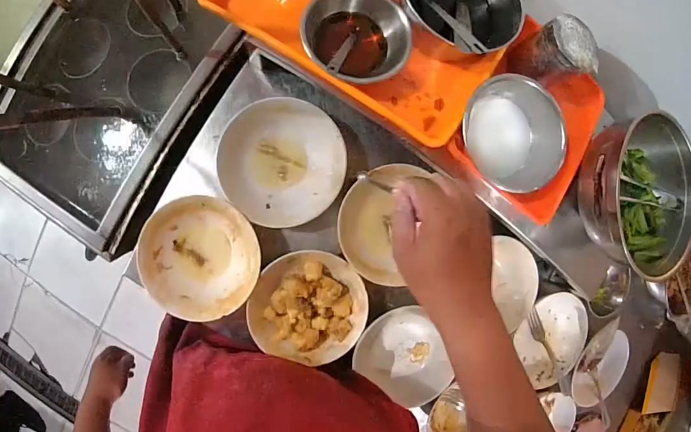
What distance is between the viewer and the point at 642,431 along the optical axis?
70.0 centimetres

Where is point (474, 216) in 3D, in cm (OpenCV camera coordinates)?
(10.6, -0.1, 31.4)

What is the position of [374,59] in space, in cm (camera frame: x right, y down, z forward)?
(3.4, -17.1, 41.1)

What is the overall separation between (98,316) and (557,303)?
1478 millimetres

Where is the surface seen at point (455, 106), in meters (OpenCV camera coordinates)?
(0.131, -0.132, 0.449)

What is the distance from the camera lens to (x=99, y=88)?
1.589 ft

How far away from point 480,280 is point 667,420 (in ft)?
3.288

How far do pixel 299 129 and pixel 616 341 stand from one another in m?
0.683

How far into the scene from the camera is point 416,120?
0.438 meters

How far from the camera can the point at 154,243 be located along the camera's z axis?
1.518ft

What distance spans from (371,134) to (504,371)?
0.347 meters

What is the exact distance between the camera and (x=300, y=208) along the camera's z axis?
1.613ft

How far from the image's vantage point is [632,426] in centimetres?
70.5

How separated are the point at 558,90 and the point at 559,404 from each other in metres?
0.558

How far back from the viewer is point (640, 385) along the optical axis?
69.5 cm

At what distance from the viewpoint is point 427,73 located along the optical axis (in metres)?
0.443

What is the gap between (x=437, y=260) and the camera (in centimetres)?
31.4
